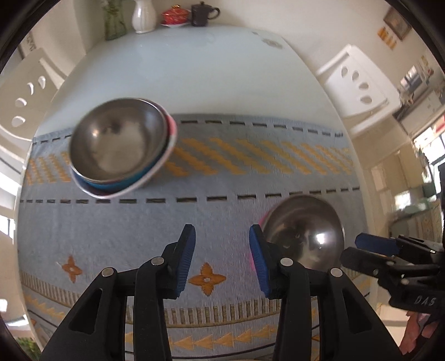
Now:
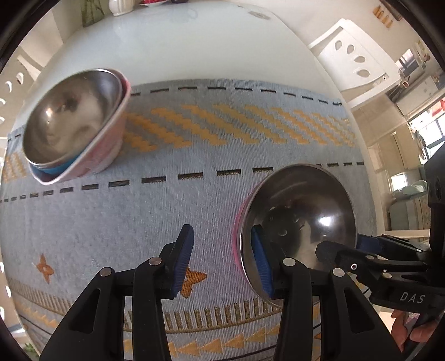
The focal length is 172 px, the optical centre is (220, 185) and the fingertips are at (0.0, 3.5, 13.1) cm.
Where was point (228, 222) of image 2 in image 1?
[245, 236]
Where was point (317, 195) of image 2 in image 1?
[315, 217]
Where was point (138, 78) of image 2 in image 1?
[167, 106]
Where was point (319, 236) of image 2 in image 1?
[316, 249]
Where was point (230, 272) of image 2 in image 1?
[245, 276]
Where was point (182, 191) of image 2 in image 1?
[210, 210]
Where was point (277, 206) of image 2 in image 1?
[283, 225]
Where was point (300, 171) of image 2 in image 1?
[303, 198]
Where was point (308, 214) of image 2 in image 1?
[308, 232]
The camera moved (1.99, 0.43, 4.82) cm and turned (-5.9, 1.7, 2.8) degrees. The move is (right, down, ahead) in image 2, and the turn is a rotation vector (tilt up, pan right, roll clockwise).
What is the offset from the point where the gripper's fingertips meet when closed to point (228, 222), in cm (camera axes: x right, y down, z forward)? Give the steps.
Match in image 1: (245, 236)
Lens distortion: too large to triangulate
Depth ≈ 17.1 cm
Right of the camera = (x - centre x) × depth / focal length = (228 - 220) × 17.1 / 172 = 0.8 cm
Down from the camera = (y - centre y) × depth / focal length = (222 - 185) × 17.1 / 172 = 3.7 cm
From the fingertips = (right, down, depth) - fingertips = (0.8, 3.7, 17.1) - (0.0, 3.5, 13.1) = (0.8, 0.2, 4.0) cm
Between the fingers? no
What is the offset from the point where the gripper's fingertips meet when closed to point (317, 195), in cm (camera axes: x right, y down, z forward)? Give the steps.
Match in image 1: (315, 217)
Lens distortion: too large to triangulate
Depth ≈ 14.2 cm
Right of the camera ≈ 9.0 cm
Down from the camera ≈ 0.9 cm
From the fingertips = (right, down, depth) - fingertips = (9.0, 0.9, 14.2) - (0.0, 3.5, 13.1) = (9.0, -2.6, 1.1) cm
Between the fingers? no
